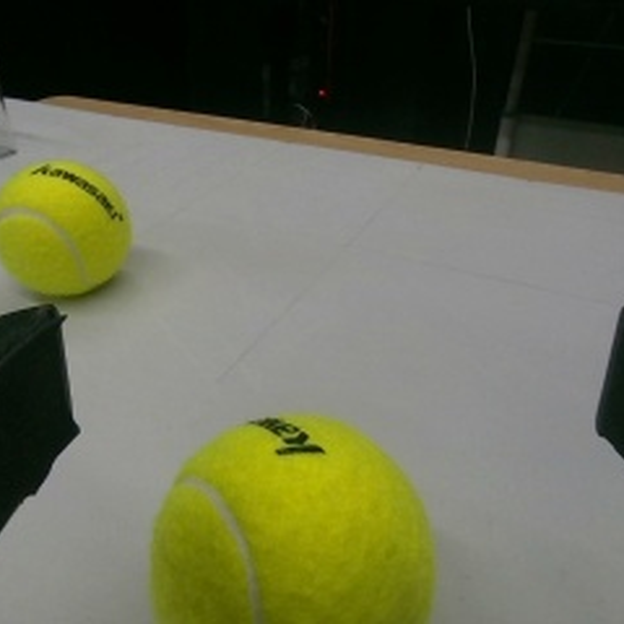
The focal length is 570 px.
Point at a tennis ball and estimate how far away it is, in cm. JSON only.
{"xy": [295, 542], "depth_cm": 10.3}
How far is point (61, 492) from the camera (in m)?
0.19
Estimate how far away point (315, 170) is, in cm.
43.3
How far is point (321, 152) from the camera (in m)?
0.47
